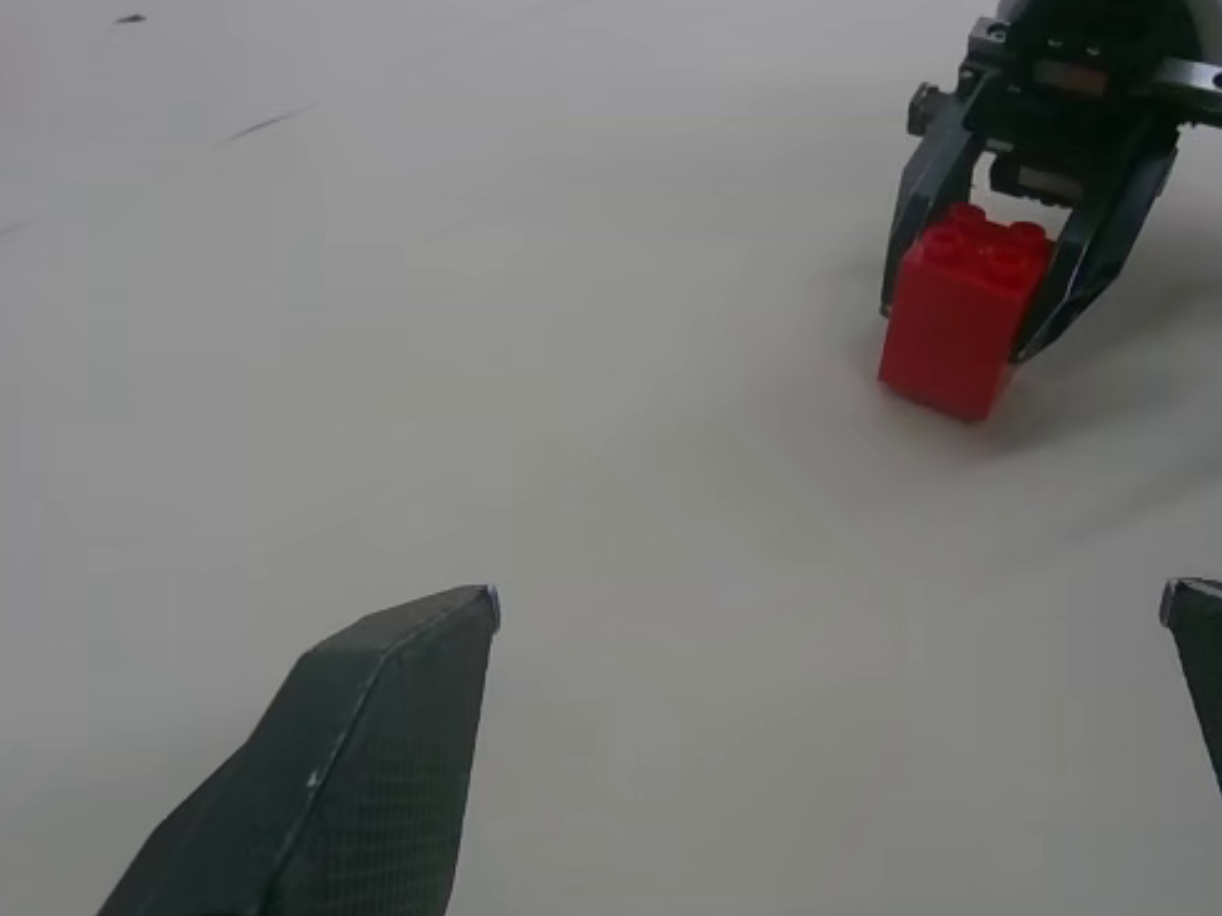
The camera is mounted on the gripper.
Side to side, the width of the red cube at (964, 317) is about 3.1 centimetres.
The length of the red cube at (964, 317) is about 4.7 centimetres.
